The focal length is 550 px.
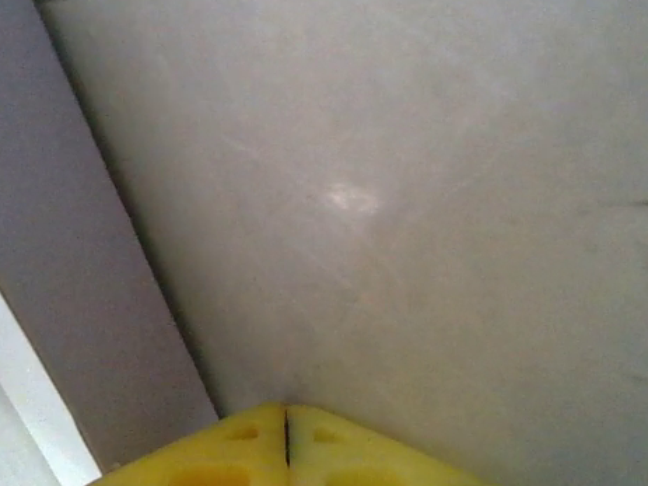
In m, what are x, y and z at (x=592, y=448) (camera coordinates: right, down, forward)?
(0.030, 0.023, 0.065)

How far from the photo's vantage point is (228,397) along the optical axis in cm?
10.4

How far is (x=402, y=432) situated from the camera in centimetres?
8.1

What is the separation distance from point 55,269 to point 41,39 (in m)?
0.034

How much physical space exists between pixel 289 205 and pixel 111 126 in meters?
0.034

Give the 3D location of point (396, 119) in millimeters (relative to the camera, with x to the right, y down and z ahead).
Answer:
(7, -13, 57)

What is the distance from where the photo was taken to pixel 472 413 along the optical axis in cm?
7.2

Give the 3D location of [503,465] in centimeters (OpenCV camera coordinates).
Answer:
(2.3, 2.9, 7.4)

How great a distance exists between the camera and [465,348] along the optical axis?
67mm

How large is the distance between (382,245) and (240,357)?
0.041 metres

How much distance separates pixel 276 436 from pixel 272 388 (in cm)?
1.6

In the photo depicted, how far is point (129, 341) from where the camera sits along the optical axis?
0.088 meters

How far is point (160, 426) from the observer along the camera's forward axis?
93 millimetres

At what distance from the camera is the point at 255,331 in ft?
0.292

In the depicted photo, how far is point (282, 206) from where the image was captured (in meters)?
0.072

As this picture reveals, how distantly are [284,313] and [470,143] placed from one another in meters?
0.040

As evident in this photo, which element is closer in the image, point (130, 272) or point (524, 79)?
point (524, 79)

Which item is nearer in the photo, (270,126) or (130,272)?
(270,126)

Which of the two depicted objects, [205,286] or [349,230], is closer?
[349,230]

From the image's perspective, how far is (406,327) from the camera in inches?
2.79

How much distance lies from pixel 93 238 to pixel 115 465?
0.036 m
